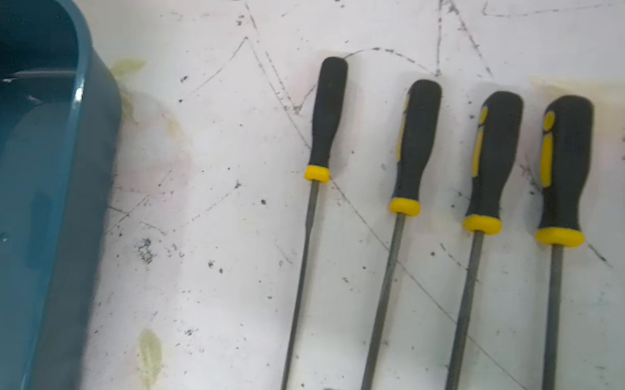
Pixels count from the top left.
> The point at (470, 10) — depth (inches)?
9.9
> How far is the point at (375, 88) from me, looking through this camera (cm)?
24.3
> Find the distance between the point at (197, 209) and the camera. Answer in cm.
22.8
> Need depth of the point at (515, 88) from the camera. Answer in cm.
24.1
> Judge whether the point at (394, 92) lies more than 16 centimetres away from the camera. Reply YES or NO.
YES.
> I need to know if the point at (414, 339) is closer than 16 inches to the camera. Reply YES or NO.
YES.
